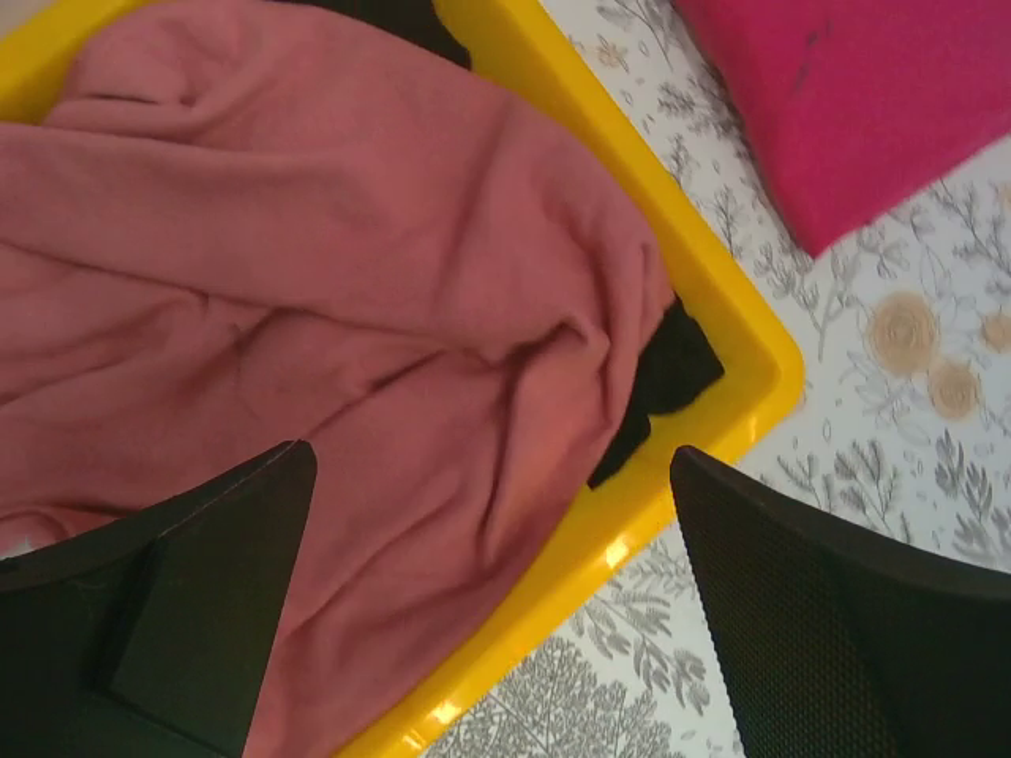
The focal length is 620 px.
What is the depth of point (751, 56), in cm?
25.6
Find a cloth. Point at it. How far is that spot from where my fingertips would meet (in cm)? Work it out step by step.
Where the fingertips would meet: at (487, 459), depth ≈ 14.9 cm
Cloth: at (281, 228), depth ≈ 19.3 cm
Forward = object depth − fingertip depth = 19.3 − 14.9 = 4.4 cm
Right of the fingertips ≈ -6.5 cm
Down from the fingertips ≈ -6.7 cm
Total distance = √(forward² + right² + down²) = √(4.4² + (-6.5)² + (-6.7)²) = 10.3 cm
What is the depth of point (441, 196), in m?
0.21
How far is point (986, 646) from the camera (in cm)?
5.3
